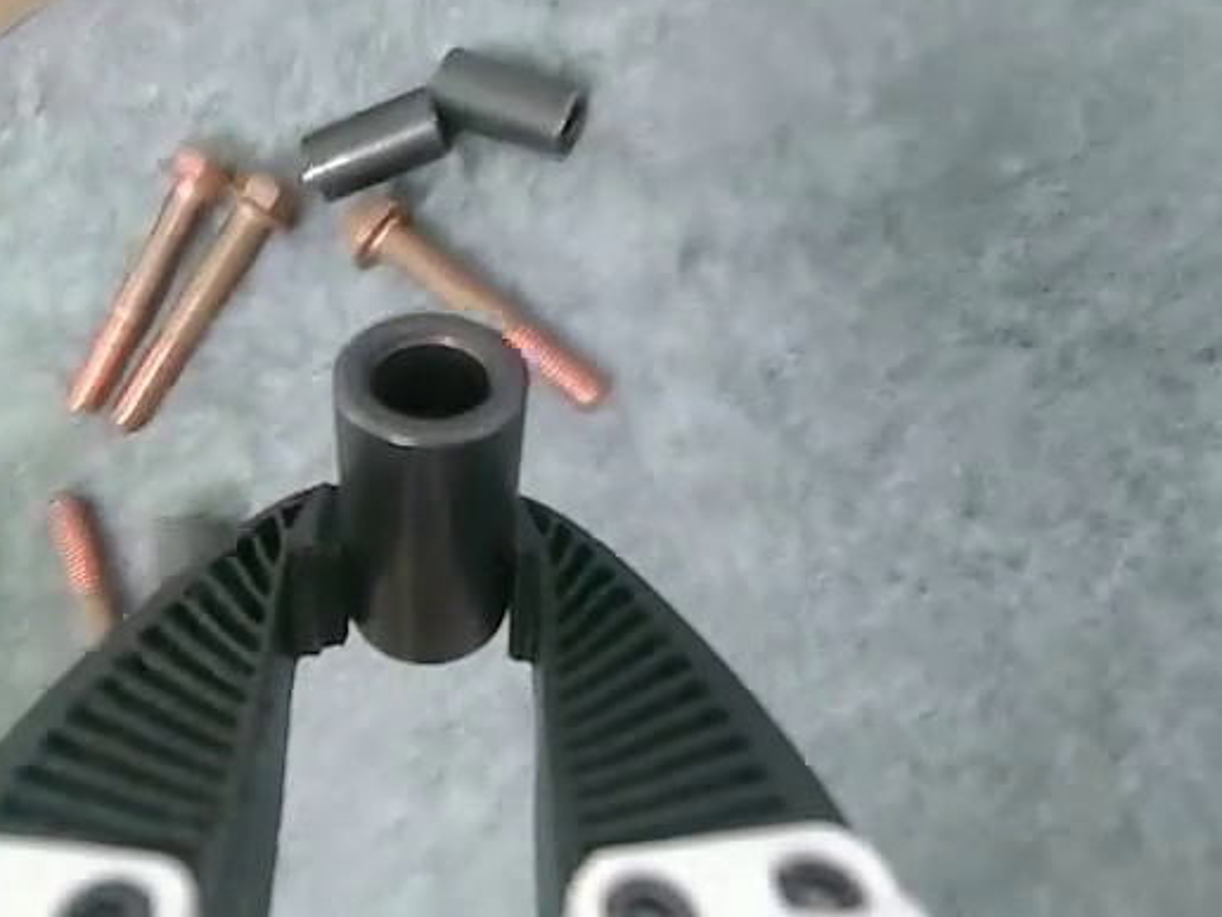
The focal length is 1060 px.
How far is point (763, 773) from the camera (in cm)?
8.6
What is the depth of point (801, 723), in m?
0.232
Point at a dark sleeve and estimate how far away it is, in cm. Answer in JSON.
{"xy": [427, 482], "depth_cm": 10.6}
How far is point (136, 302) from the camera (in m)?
0.275
